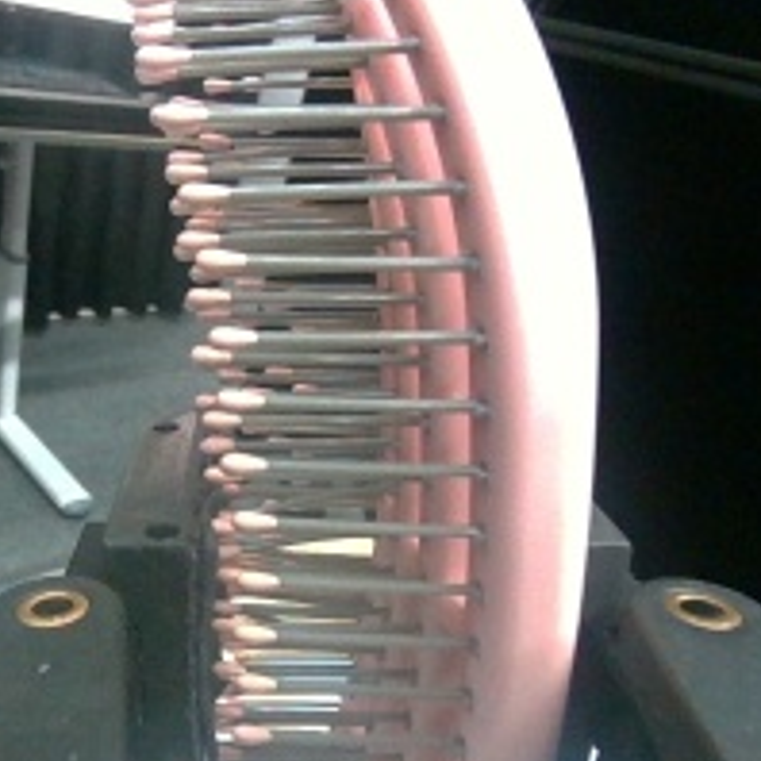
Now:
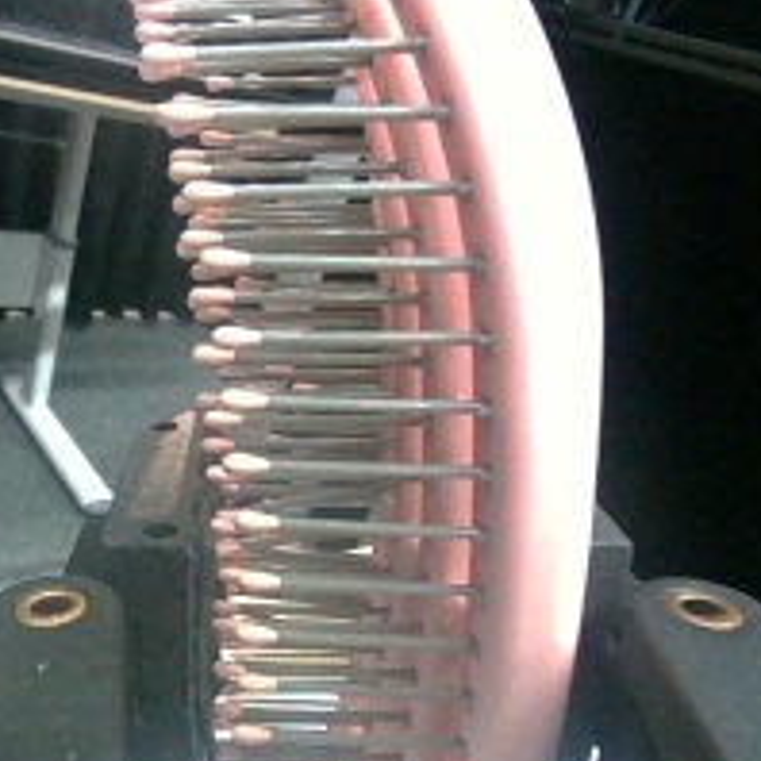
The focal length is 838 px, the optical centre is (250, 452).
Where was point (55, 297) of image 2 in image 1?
[13, 310]
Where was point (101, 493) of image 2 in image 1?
[79, 495]
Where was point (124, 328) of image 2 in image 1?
[81, 328]
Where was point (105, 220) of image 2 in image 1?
[51, 226]
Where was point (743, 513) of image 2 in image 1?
[664, 456]
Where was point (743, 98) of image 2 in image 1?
[630, 79]
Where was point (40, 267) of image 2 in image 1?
out of view
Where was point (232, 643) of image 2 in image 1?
moved
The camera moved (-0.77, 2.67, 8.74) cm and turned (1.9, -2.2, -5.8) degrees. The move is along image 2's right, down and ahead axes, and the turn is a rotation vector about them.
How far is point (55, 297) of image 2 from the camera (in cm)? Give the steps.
Same point in image 1: (13, 310)
Lens distortion: small
Corrected for the turn = (13, 310) rotated by (-1.9, 2.2, 5.8) degrees = (62, 318)
Parallax in y = 318 − 297 = 21 px
Pixels from centre = 318 − 452 = -134 px
Depth = (focal length × move down − pixels from centre × move ahead) ÷ parallax = (838 × 2.67 − (-134) × 8.74) ÷ 21 = (2237.46 − (-1171.16)) ÷ 21 = 3408.62 ÷ 21 = 162.3 cm
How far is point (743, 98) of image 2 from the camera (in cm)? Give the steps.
Same point in image 1: (630, 79)
Lens distortion: small
Corrected for the turn = (630, 79) rotated by (-1.9, 2.2, 5.8) degrees = (699, 147)
Parallax in y = 147 − 98 = 49 px
Pixels from centre = 147 − 452 = -305 px
Depth = (focal length × move down − pixels from centre × move ahead) ÷ parallax = (838 × 2.67 − (-305) × 8.74) ÷ 49 = (2237.46 − (-2665.7)) ÷ 49 = 4903.16 ÷ 49 = 100.1 cm
